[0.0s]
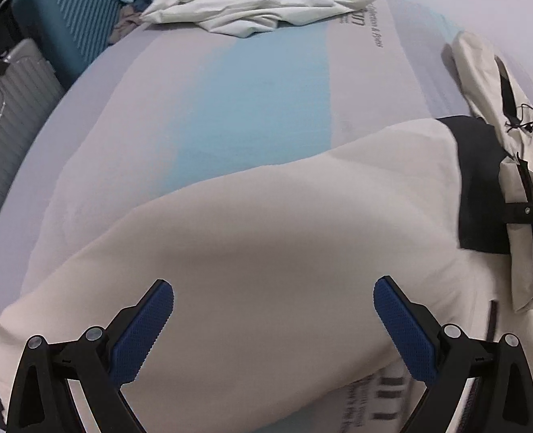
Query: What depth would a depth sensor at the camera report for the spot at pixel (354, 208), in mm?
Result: 196
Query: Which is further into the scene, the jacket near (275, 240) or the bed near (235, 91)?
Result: bed
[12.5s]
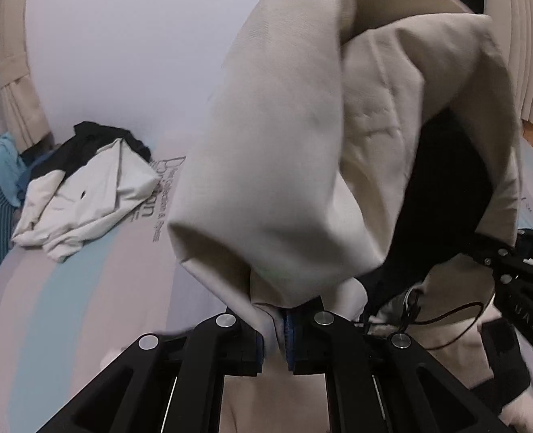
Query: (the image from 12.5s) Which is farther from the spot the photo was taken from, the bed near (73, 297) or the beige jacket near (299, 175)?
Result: bed
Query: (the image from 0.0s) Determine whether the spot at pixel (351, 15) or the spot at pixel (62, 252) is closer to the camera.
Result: spot at pixel (62, 252)
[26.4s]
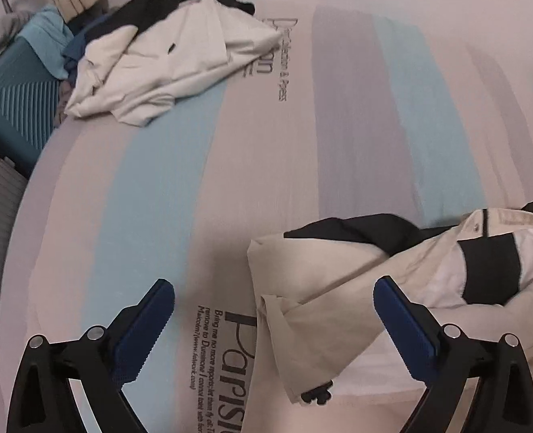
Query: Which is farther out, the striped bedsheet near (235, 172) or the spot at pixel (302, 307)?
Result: striped bedsheet near (235, 172)
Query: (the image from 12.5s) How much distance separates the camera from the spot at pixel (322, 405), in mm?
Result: 166
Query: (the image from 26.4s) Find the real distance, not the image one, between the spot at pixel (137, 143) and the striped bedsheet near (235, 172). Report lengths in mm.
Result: 178
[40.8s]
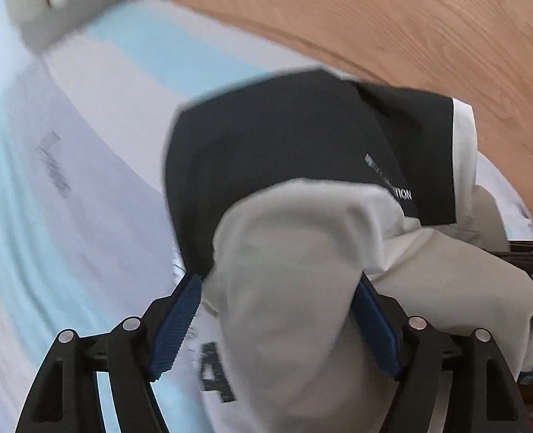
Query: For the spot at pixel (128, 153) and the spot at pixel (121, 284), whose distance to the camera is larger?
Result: spot at pixel (128, 153)
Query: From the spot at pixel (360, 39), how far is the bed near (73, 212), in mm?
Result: 551
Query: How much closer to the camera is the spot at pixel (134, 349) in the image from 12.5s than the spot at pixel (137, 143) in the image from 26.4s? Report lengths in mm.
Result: 279
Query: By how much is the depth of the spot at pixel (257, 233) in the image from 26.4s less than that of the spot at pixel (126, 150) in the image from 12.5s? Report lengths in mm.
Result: 269
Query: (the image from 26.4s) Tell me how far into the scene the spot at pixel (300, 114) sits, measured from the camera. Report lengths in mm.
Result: 342
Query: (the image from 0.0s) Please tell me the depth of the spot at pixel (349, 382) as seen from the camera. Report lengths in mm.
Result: 137
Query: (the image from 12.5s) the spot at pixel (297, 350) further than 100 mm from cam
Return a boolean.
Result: false
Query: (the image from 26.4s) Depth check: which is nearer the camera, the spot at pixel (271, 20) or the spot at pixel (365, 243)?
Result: spot at pixel (365, 243)
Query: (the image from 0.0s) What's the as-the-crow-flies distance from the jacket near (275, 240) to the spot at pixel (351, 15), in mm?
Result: 472
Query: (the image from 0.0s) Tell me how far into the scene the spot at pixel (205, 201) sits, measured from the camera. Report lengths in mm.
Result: 168
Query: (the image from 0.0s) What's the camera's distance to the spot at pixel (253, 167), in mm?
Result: 214
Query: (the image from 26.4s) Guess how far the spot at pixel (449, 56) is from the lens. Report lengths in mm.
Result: 384
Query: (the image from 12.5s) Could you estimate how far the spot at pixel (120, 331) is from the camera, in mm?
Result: 267
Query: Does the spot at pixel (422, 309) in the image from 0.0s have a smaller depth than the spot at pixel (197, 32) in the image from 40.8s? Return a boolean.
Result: true
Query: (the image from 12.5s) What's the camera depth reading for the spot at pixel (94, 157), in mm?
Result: 526
